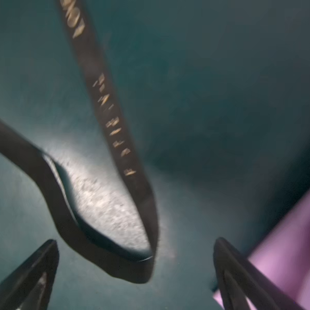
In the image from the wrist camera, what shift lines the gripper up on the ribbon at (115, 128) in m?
0.016 m left, then 0.030 m up

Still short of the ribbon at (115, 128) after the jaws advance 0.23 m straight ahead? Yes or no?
no

